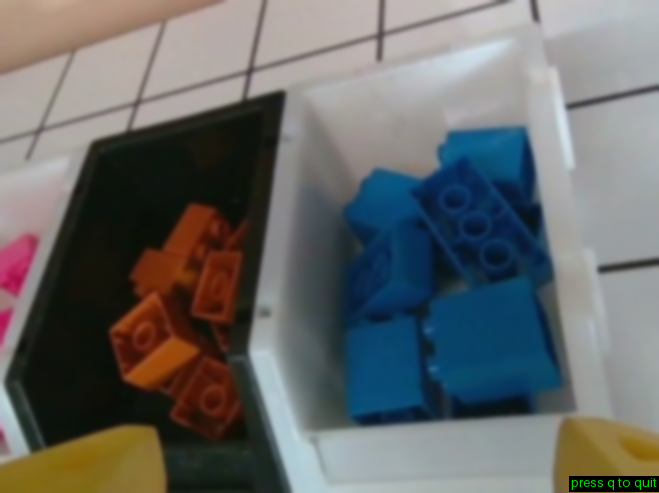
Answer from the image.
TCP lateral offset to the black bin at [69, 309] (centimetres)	left by 13
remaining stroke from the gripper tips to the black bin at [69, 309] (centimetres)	20
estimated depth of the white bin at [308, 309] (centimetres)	28
